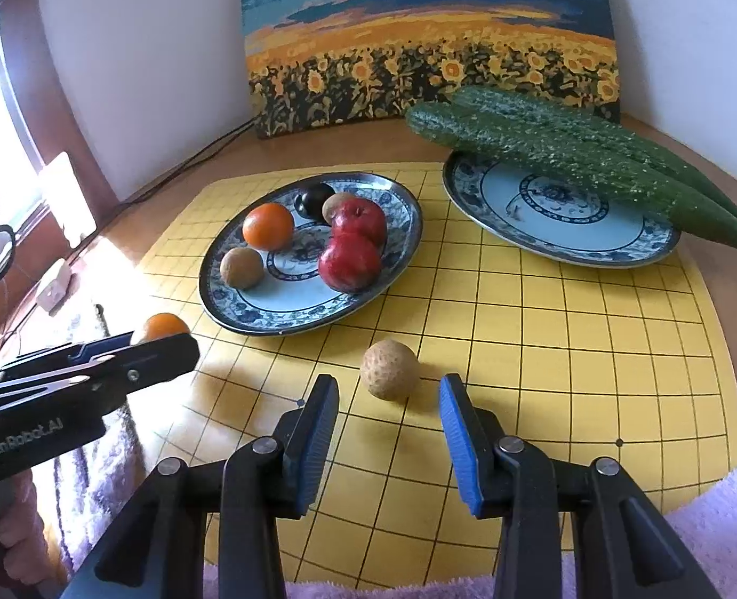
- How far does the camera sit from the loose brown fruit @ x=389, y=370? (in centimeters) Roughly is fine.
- 12 cm
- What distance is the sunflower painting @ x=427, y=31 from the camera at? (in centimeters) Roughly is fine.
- 29 cm
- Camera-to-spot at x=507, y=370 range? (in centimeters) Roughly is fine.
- 13 cm
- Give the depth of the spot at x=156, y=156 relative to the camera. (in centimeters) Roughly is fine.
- 44 cm
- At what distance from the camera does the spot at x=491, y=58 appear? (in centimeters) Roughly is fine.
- 29 cm
